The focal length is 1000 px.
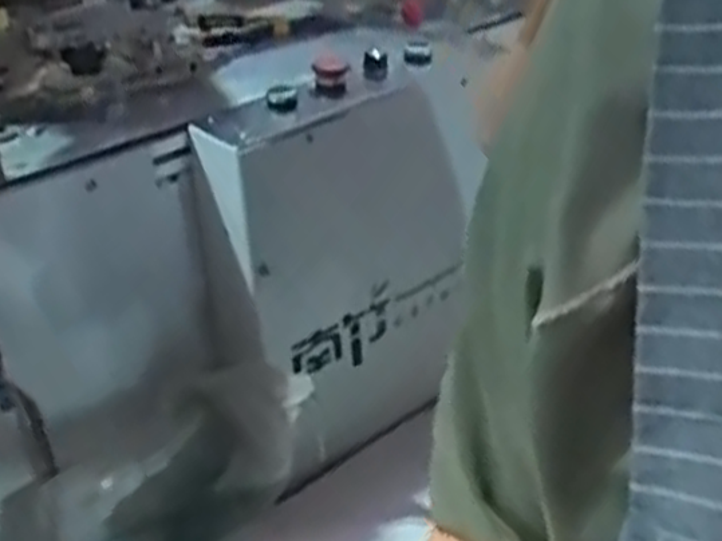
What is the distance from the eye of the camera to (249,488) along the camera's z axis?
1.02 metres

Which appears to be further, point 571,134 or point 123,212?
point 123,212

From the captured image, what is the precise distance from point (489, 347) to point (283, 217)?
574mm

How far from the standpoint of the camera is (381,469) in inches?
41.13

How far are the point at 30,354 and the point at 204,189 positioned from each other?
23.3 cm

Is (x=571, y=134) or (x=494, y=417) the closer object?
(x=571, y=134)

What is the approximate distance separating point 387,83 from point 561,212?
752 millimetres

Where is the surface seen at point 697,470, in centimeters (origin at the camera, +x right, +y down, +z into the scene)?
(7.6, 4.6, 23.2)

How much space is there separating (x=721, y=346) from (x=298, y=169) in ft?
2.27

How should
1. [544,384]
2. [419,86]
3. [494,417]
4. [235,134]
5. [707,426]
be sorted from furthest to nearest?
[419,86] → [235,134] → [494,417] → [544,384] → [707,426]

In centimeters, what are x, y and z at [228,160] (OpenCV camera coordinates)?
(-11.2, -9.3, 84.2)

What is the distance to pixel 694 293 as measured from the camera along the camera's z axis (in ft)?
0.75

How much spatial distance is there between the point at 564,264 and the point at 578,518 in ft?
0.25

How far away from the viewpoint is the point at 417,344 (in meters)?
1.09

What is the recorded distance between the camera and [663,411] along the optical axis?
0.774ft

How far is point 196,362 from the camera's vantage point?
3.129 ft

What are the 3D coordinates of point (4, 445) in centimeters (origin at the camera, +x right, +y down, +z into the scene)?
(-29.1, 14.3, 81.0)

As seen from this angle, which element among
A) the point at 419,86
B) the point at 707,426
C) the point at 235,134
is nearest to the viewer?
the point at 707,426

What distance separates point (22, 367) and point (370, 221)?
14.32 inches

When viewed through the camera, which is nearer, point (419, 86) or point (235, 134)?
point (235, 134)

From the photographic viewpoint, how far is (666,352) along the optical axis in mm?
235

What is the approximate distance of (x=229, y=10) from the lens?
113.3cm

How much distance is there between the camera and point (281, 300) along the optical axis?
926 millimetres
